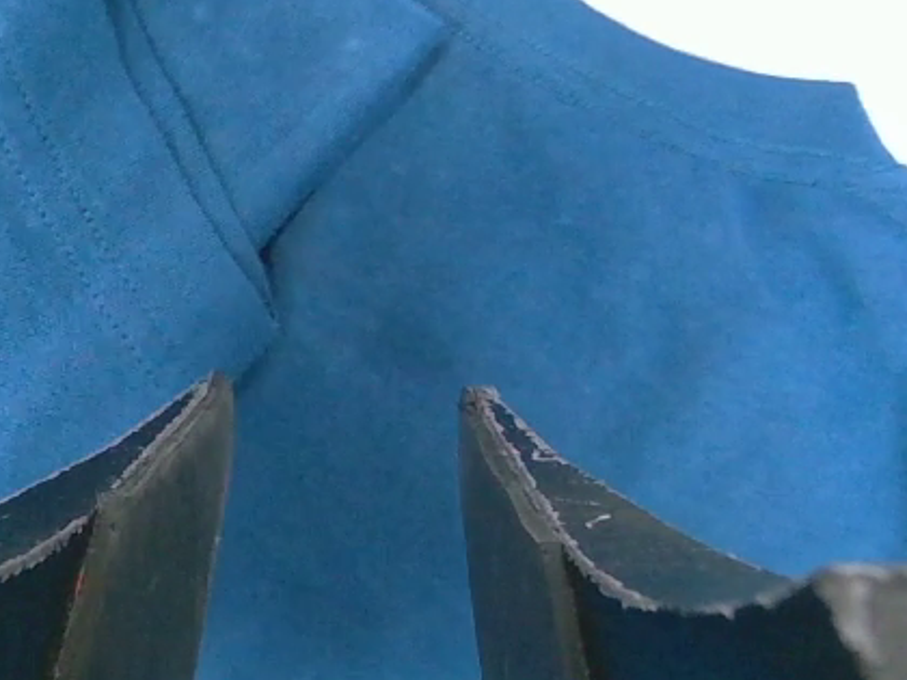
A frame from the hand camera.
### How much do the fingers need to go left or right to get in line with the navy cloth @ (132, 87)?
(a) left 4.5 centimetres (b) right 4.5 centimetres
a

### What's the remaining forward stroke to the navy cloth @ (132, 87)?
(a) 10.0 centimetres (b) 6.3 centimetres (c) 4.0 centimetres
b

